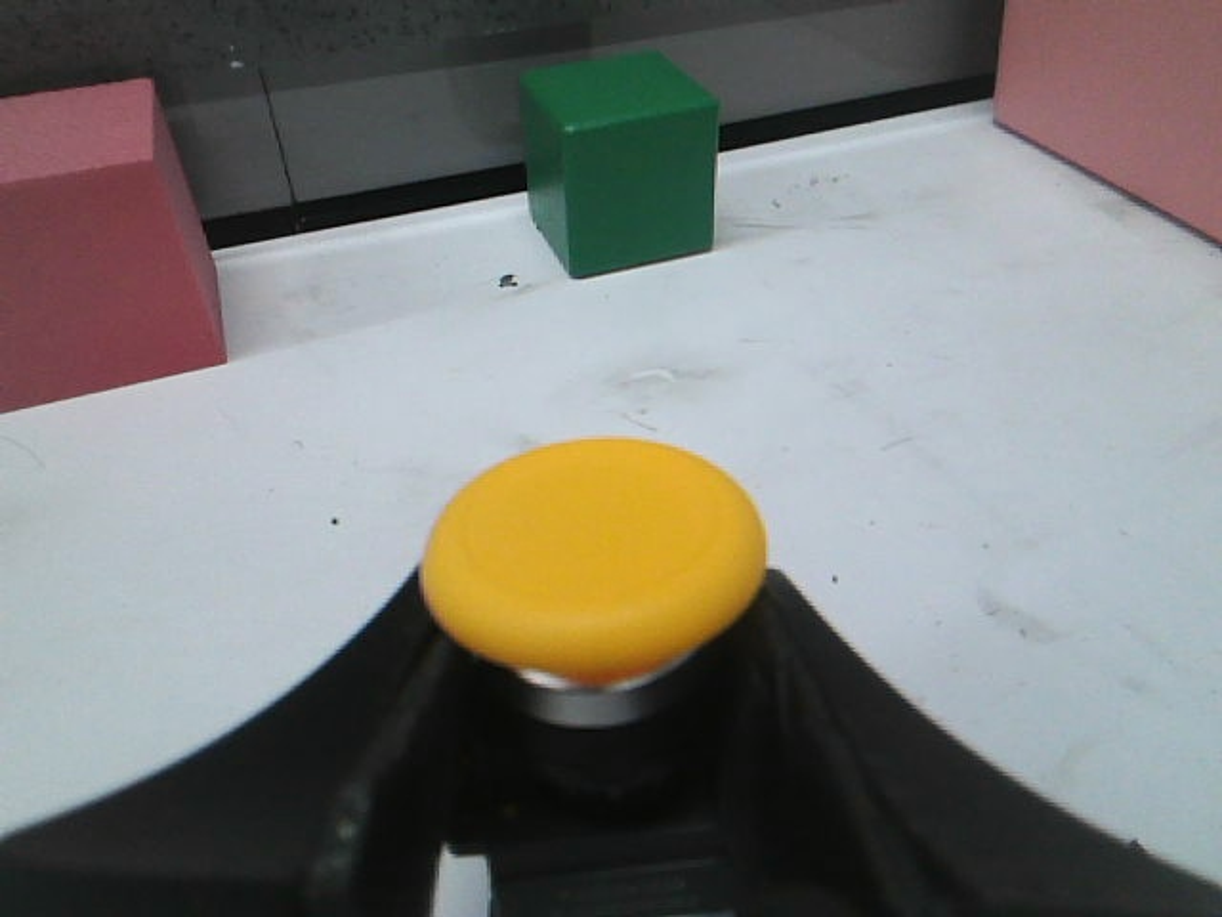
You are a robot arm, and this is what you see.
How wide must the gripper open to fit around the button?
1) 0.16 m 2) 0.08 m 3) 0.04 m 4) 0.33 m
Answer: 3)
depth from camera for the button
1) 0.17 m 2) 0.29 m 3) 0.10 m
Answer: 3)
